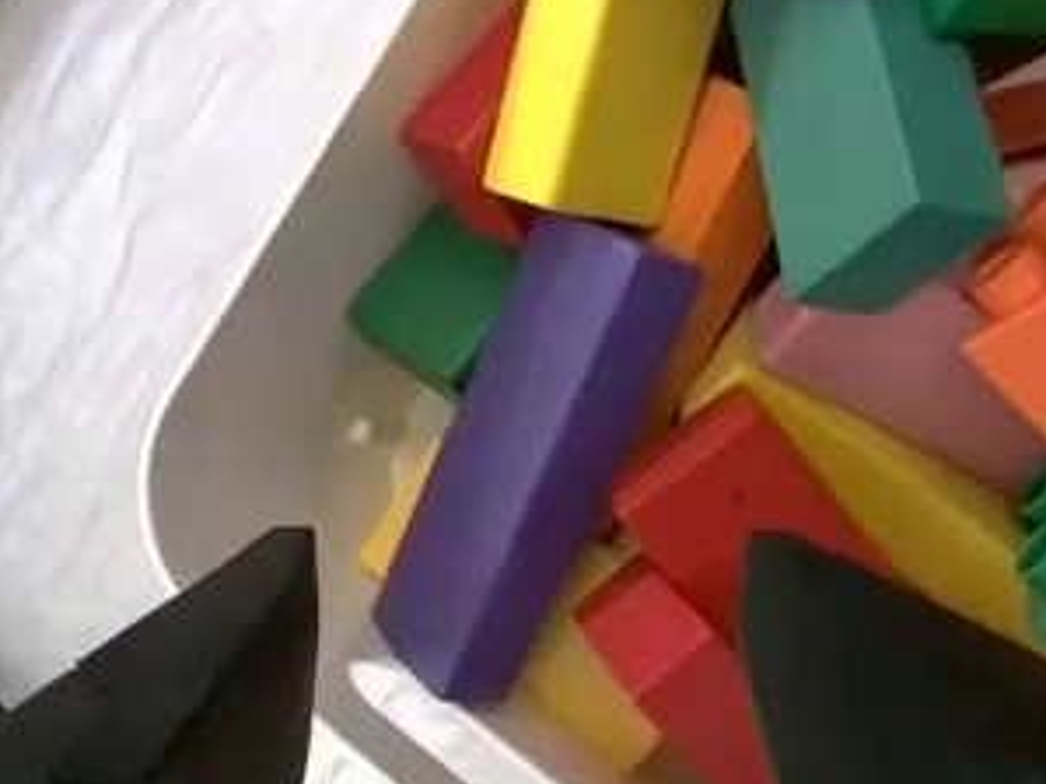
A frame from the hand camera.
Operator: Taking the purple bar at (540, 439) as the starting point, is the long green block at (883, 173) up or down in the frame?
Robot: up
Operator: is the long green block at (883, 173) left or right of the purple bar in this picture?
Robot: right
Operator: With the gripper fingers opening to 5 cm, is the purple bar too wide to fit between them? Write 1 for yes and 0 for no.
Robot: 0
